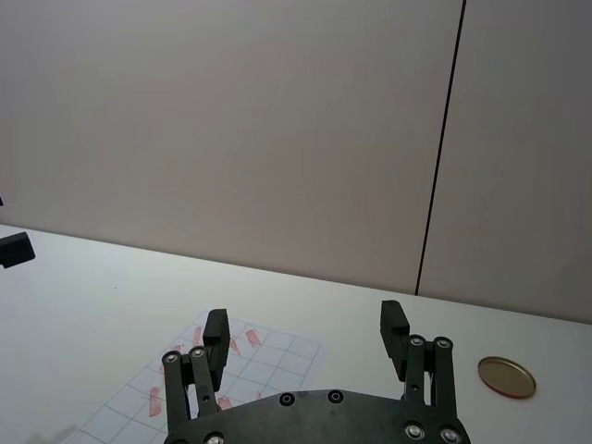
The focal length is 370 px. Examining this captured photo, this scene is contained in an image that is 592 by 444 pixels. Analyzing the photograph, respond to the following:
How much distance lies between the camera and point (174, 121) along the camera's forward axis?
24.42 inches

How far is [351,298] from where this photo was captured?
591mm

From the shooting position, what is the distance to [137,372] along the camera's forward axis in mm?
463

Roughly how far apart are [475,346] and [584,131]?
1.001 feet

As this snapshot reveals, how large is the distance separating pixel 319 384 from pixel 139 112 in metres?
0.53

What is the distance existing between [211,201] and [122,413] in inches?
14.09

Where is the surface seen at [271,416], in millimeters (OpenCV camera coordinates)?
(-6, 54, 100)

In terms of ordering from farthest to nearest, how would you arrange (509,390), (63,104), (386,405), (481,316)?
(63,104)
(481,316)
(509,390)
(386,405)

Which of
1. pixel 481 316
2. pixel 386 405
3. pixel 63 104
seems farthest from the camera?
pixel 63 104

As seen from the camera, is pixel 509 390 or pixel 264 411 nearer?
pixel 264 411

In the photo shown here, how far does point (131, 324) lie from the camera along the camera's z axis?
0.54 metres

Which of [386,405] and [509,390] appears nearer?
[386,405]

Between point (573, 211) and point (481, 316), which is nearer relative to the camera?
point (573, 211)

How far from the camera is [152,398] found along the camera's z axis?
0.43m

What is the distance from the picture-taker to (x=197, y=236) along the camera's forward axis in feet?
2.29

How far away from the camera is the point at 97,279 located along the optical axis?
0.63 metres

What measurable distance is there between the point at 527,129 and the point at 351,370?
0.38m

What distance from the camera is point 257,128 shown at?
57.9 cm

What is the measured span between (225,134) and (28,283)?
0.42 meters

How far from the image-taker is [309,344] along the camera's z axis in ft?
1.64

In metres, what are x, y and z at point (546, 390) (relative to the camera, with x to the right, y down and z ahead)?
(0.302, 0.200, 0.429)

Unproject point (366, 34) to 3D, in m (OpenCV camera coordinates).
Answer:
(0.099, -0.250, 0.481)

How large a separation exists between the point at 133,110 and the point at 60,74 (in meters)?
0.16
